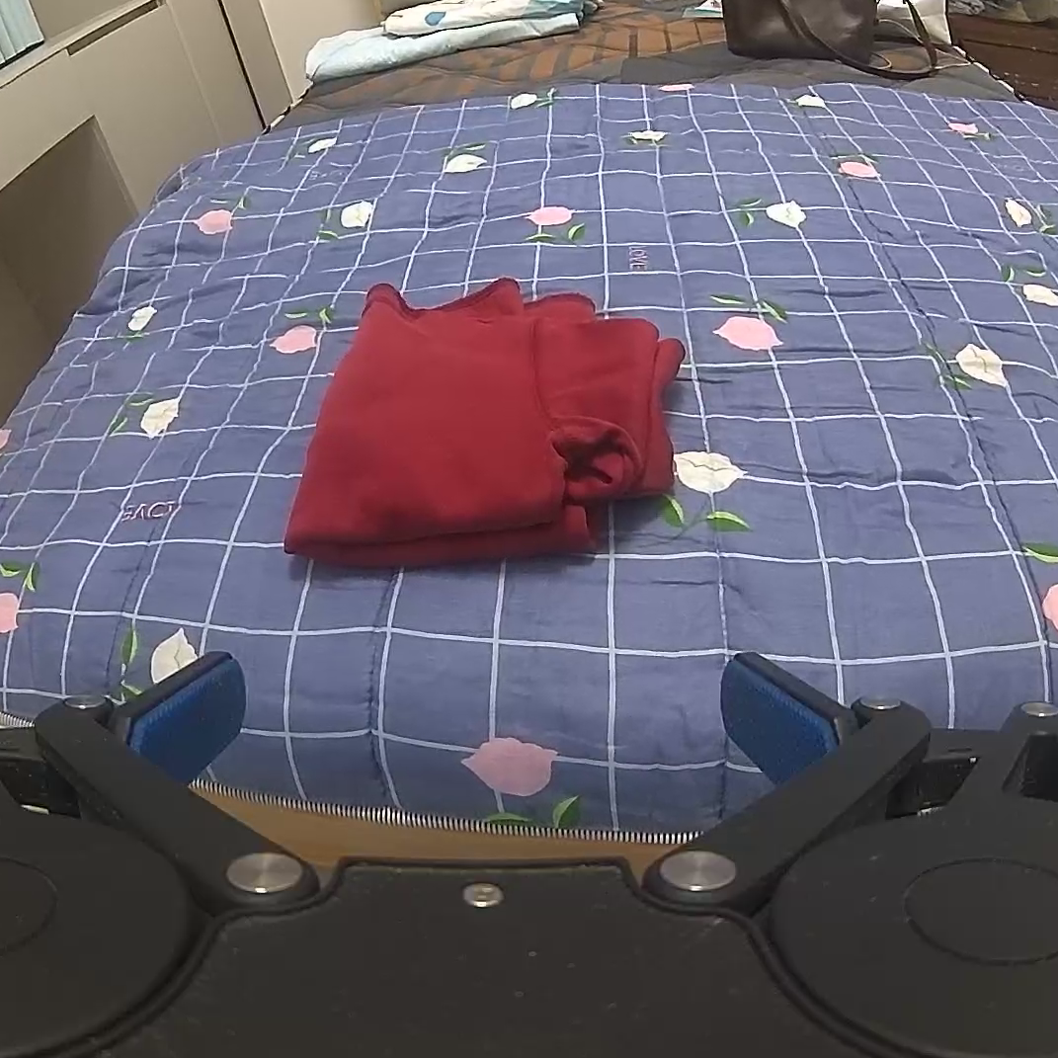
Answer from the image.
Can I get the width of the red garment located at (476, 422)? In cm, please. Tell me briefly.

About 23.9 centimetres, judging by the image.

So how far is the red garment located at (476, 422) from the blue checked quilt located at (959, 346)? In cm, please. Answer in a sentence.

It's about 41.2 centimetres.

Tell me the distance from the viewpoint to the red garment located at (476, 422). In cm, please. Answer in a sentence.

Its depth is about 48.7 centimetres.

Identify the one closer to the camera: the blue checked quilt or the brown handbag. Tell me briefly.

The blue checked quilt, by the look of it.

